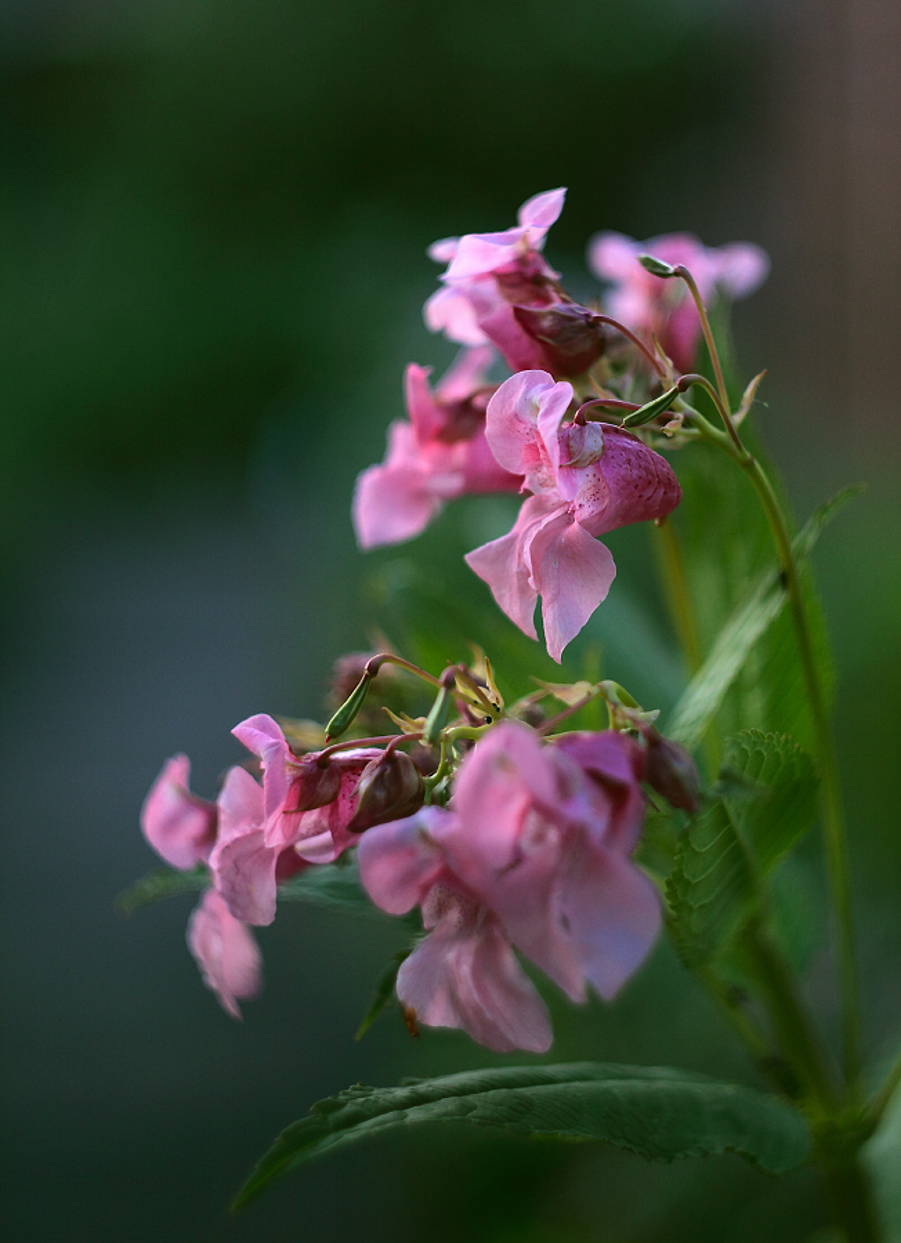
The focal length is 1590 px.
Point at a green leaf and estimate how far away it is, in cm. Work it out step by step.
Location: (558, 1112)
Opposite edges: (277, 1141), (795, 1112)
Size in pixels = √((795 − 277)² + (1141 − 1112)²) = 519 px
Physical size ≈ 6.7 cm
Depth = focal length × physical size / size in pixels = 1590 × 6.7 / 519 = 20.5 cm
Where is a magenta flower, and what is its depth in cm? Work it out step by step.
Location: (563, 504)
Opposite edges: (554, 659), (571, 386)
Size in pixels = √((571 − 554)² + (659 − 386)²) = 274 px
Physical size ≈ 3.5 cm
Depth = focal length × physical size / size in pixels = 1590 × 3.5 / 274 = 20.3 cm
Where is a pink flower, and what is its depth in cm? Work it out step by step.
Location: (521, 881)
Opposite edges: (444, 1025), (604, 732)
Size in pixels = √((604 − 444)² + (1025 − 732)²) = 334 px
Physical size ≈ 3.8 cm
Depth = focal length × physical size / size in pixels = 1590 × 3.8 / 334 = 18.1 cm
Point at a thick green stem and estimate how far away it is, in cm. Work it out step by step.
Location: (828, 772)
Opposite edges: (745, 452), (856, 1087)
Size in pixels = √((856 − 745)² + (1087 − 452)²) = 645 px
Physical size ≈ 9.5 cm
Depth = focal length × physical size / size in pixels = 1590 × 9.5 / 645 = 23.4 cm
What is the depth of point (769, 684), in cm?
24.9
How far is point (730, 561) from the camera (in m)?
0.272
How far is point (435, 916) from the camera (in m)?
0.192
